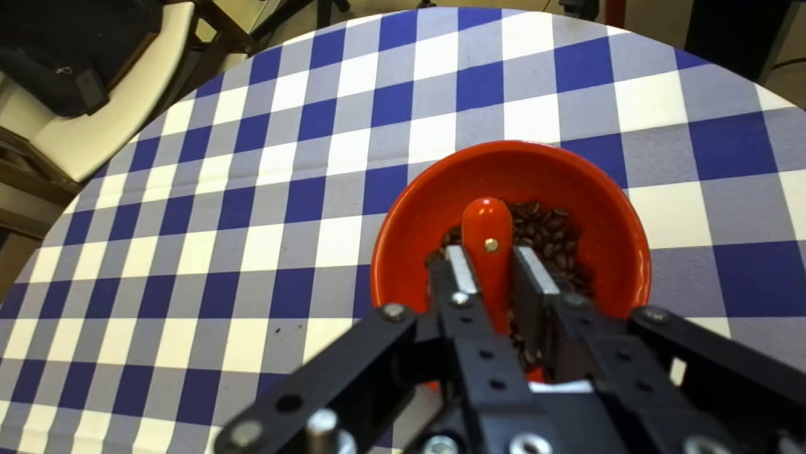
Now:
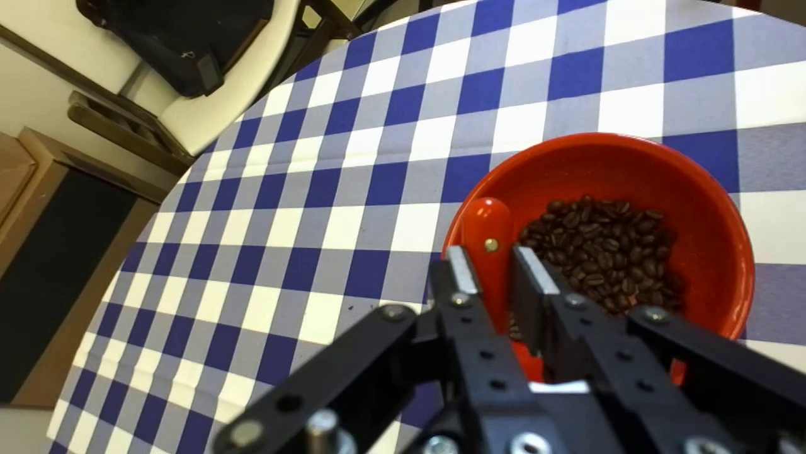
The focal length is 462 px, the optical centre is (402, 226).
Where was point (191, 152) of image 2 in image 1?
[76, 178]
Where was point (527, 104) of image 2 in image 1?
[438, 115]
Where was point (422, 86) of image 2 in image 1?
[333, 100]
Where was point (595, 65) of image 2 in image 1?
[497, 78]
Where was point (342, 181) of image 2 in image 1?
[257, 199]
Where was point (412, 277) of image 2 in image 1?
[340, 292]
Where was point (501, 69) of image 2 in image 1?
[410, 83]
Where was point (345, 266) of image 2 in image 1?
[268, 287]
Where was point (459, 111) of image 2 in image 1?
[373, 124]
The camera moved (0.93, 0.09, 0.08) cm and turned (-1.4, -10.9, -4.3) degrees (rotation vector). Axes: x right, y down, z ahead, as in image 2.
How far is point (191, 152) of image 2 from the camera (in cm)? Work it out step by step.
Same point in image 1: (76, 178)
Lens distortion: small
Without the rotation = (76, 178) rotated by (1.4, 10.9, 4.3) degrees = (197, 153)
Parallax in x = 197 - 191 = 6 px, too small to triangulate
Depth ~ 97.6 cm
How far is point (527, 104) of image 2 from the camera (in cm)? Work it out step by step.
Same point in image 1: (438, 115)
Lens distortion: small
Without the rotation = (438, 115) rotated by (1.4, 10.9, 4.3) degrees = (538, 105)
Parallax in x = 538 - 527 = 11 px
Pixels from centre = 538 - 402 = 136 px
Depth = (focal length * move right - pixels from centre * move ahead) / parallax = (462 * 0.93 - 136 * 0.08) / 11 = (429.66 - 10.88) / 11 = 418.78 / 11 = 38.1 cm
